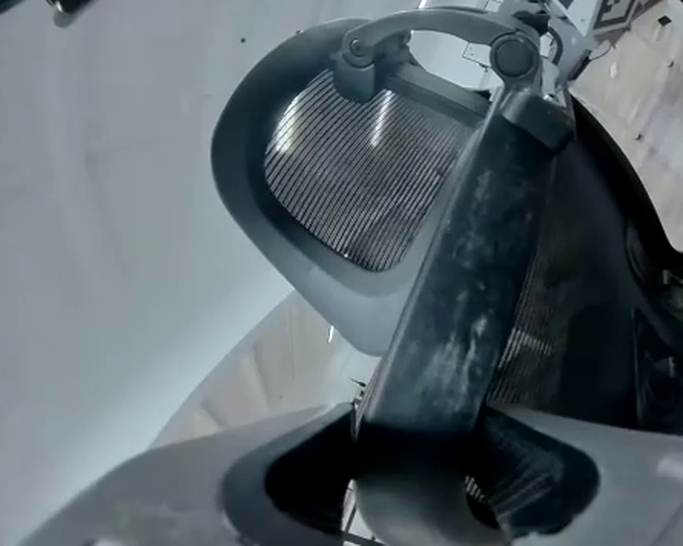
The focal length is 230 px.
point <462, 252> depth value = 93 millimeters
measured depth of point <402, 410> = 90 millimeters
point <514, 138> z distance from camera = 93 millimeters
